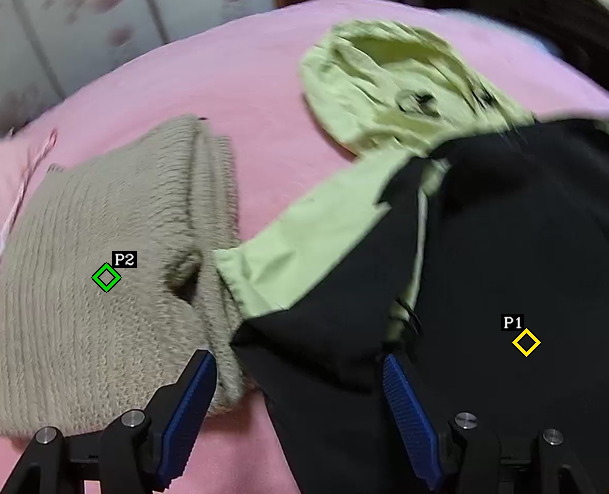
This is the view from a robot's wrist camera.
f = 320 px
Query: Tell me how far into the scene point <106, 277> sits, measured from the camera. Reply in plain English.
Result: It's 7.3 inches away.
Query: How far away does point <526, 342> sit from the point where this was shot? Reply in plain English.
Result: The depth is 5.4 inches.
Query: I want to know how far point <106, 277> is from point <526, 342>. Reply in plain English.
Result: About 10.3 inches.
